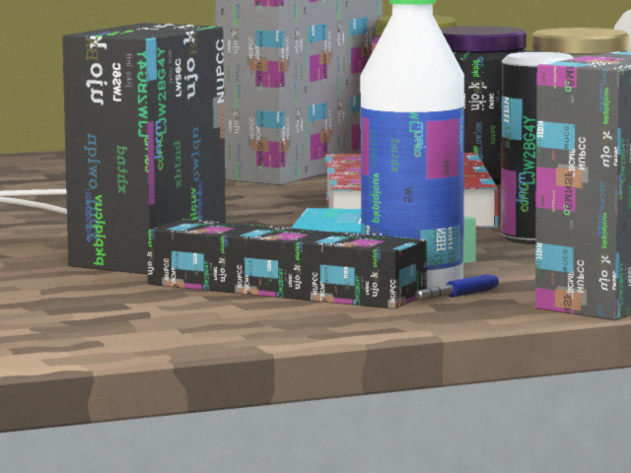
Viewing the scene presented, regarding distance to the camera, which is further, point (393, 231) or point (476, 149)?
point (476, 149)

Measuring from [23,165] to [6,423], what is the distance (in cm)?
81.5

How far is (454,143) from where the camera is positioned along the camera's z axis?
163.8 centimetres

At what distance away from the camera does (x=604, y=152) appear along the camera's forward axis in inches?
60.73

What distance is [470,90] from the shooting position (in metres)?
2.060

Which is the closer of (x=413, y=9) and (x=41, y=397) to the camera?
(x=41, y=397)

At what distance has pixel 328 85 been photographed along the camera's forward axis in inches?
84.15

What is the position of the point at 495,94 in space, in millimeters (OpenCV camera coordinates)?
(147, -116, 2062)

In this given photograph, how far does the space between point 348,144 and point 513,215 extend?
383mm

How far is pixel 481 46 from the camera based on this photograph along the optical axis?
6.747 ft

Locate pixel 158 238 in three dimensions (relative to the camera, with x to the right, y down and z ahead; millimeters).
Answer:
(-104, 2, 1668)

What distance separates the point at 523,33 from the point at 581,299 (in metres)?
0.549

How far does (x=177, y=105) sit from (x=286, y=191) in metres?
0.342

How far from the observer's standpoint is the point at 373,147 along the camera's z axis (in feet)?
5.377

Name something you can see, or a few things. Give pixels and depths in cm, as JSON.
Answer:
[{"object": "plug", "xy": [460, 287], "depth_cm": 162.7}]

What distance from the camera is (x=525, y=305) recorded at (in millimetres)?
1602

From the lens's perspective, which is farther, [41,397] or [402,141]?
[402,141]

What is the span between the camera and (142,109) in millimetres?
1692
